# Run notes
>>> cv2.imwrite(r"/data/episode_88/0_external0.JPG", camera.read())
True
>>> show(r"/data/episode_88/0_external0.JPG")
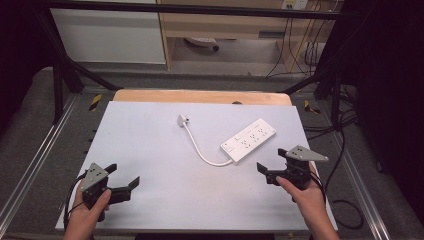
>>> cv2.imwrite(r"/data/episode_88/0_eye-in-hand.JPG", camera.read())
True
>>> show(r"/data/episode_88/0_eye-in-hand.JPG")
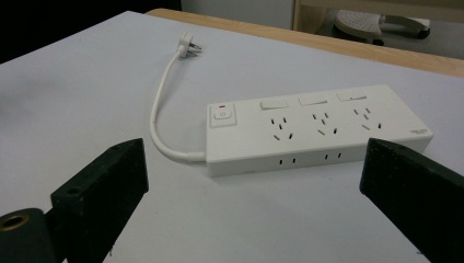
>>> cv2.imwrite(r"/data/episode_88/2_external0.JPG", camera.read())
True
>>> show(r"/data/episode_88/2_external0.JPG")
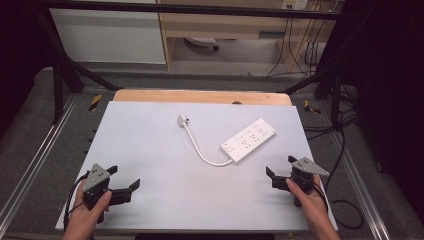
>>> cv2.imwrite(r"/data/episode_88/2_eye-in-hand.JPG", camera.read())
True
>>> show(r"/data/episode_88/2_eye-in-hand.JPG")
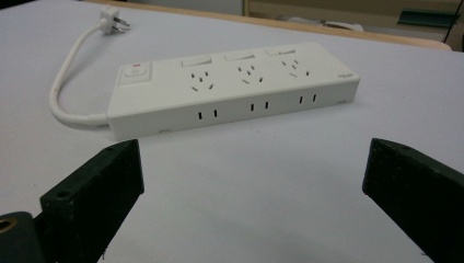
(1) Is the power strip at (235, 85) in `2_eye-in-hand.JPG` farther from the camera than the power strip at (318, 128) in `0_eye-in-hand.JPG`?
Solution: nope
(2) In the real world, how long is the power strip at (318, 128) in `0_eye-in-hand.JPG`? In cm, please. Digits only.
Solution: 21.1
